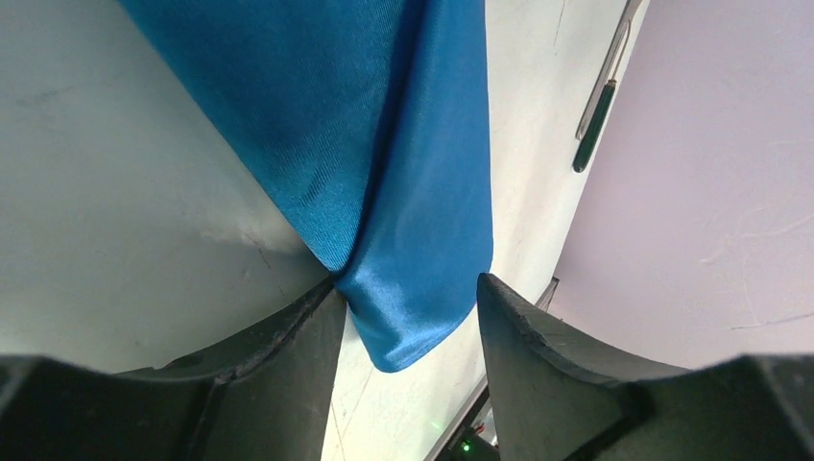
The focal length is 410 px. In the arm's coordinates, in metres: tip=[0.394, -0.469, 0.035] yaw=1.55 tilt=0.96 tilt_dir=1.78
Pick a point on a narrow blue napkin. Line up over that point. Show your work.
Narrow blue napkin: at (334, 85)
Spot straight below the gripper: (403, 281)
Offset right in the picture ≈ -0.014 m
Offset up in the picture ≈ 0.074 m
Picture right, in the arm's axes = (cos(yaw), sin(yaw)) = (cos(1.55), sin(1.55)) = (0.021, 1.000)
Picture up, in the arm's axes = (-sin(yaw), cos(yaw)) = (-1.000, 0.021)
Move = offset right · picture right + offset up · picture up = -0.014 · (0.021, 1.000) + 0.074 · (-1.000, 0.021) = (-0.074, -0.012) m
Target = tip + move = (0.394, -0.469) + (-0.074, -0.012) = (0.320, -0.481) m
Distance to move = √((-0.074)² + (-0.012)²) = 0.075 m
Lined up already (within 0.02 m)? 0.075 ≥ 0.02, so no
